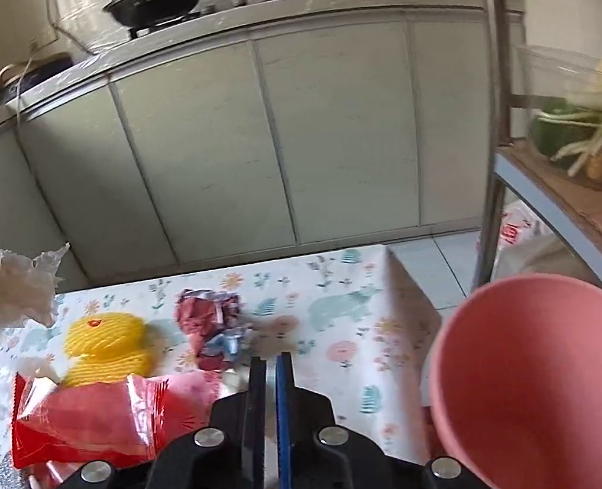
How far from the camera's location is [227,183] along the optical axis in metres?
1.022

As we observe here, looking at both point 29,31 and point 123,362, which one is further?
point 29,31

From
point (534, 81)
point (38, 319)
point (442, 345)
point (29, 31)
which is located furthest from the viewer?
point (29, 31)

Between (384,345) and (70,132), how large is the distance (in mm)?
1044

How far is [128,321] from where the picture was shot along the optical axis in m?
0.308

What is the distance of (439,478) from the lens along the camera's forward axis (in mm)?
60

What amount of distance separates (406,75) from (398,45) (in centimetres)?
8.5

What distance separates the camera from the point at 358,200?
1.077 meters

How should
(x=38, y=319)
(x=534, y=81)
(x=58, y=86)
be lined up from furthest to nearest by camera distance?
1. (x=58, y=86)
2. (x=534, y=81)
3. (x=38, y=319)

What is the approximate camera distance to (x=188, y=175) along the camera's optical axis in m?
0.999

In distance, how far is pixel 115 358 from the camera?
28.8 cm

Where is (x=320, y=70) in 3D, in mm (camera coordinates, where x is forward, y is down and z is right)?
(856, -445, 58)

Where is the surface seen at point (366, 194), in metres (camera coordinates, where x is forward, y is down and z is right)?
(1.064, -0.150, 0.194)

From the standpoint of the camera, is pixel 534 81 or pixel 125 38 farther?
pixel 125 38

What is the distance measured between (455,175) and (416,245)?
26.5cm

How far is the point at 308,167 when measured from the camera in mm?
1010

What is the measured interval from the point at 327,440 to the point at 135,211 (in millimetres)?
1117

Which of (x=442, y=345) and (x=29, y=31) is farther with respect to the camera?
(x=29, y=31)

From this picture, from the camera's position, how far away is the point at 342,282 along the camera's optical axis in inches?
13.33

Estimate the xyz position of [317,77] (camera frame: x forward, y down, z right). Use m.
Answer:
(0.867, -0.428, 0.050)

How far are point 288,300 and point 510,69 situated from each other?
454mm

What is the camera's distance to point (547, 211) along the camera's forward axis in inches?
15.24

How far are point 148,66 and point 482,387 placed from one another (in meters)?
0.977
